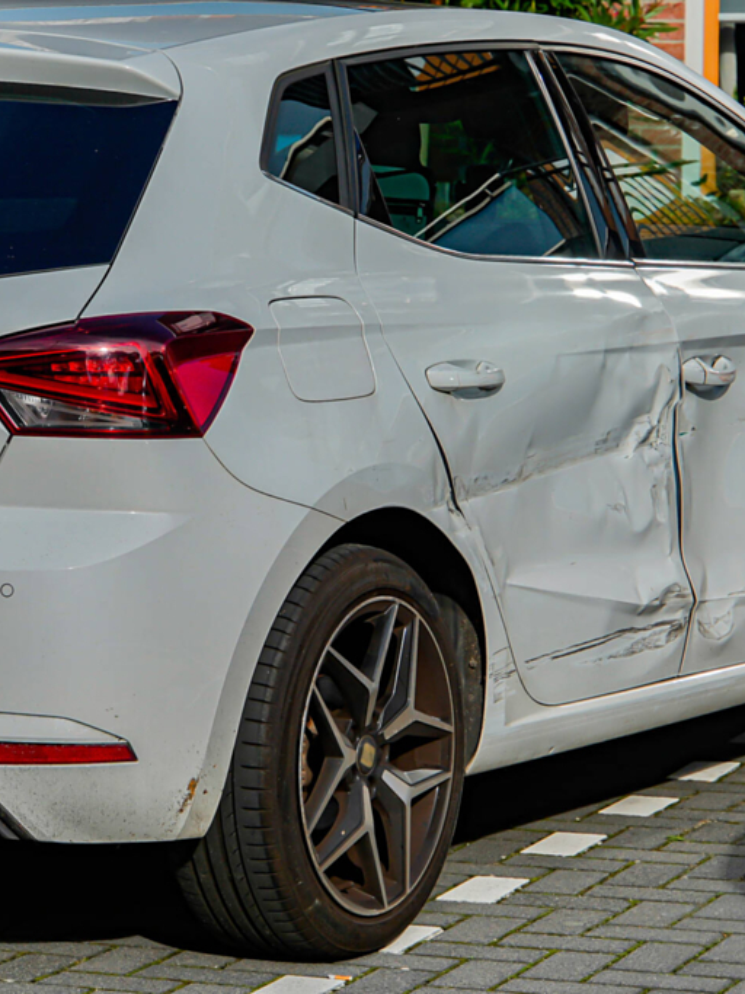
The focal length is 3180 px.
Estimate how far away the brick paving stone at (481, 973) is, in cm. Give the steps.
Edges: (429, 985), (523, 965)
True span ≈ 17.6 cm
Apparent span = √((523 - 429)² + (985 - 965)²) = 96 px
Depth = focal length × true span / apparent span = 3180 × 17.6 / 96 = 583.0 cm
